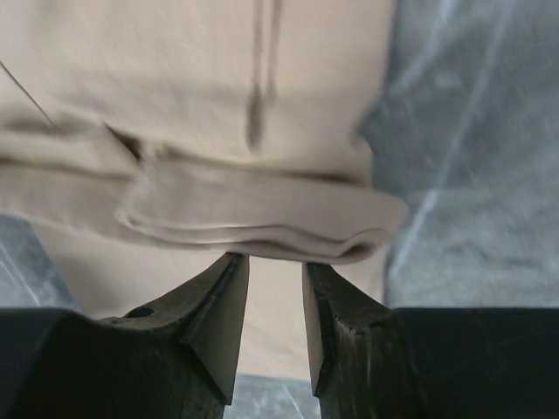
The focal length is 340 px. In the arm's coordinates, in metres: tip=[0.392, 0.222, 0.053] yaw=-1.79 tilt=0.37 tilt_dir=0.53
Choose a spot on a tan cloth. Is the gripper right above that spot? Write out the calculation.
Tan cloth: at (171, 127)
Spot straight below the gripper: (274, 249)
Error right in the picture ~ -0.054 m
Error up in the picture ~ 0.041 m
Picture right, in the arm's axes = (cos(yaw), sin(yaw)) = (cos(-1.79), sin(-1.79)) = (-0.217, -0.976)
Picture up, in the arm's axes = (-sin(yaw), cos(yaw)) = (0.976, -0.217)
Move = error right * picture right + error up * picture up = -0.054 * (-0.217, -0.976) + 0.041 * (0.976, -0.217) = (0.052, 0.044) m
Goal = tip + move = (0.392, 0.222) + (0.052, 0.044) = (0.444, 0.266) m
Distance to move = sqrt(0.052**2 + 0.044**2) = 0.068 m
Lined up (within 0.02 m)? 0.068 >= 0.02, so no
